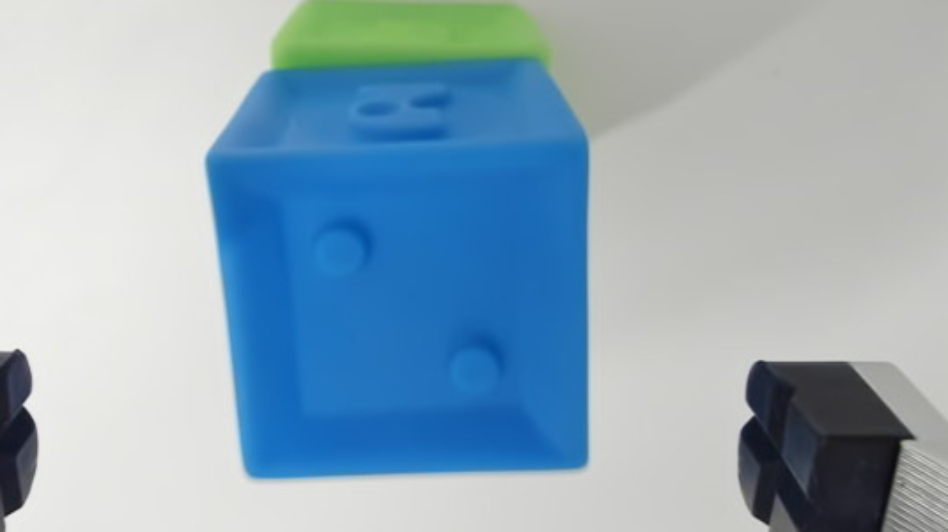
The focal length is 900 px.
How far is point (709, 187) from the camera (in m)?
0.236
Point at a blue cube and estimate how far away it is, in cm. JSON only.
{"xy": [399, 206], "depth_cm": 12.8}
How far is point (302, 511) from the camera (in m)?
0.268
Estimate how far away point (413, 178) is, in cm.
12.7
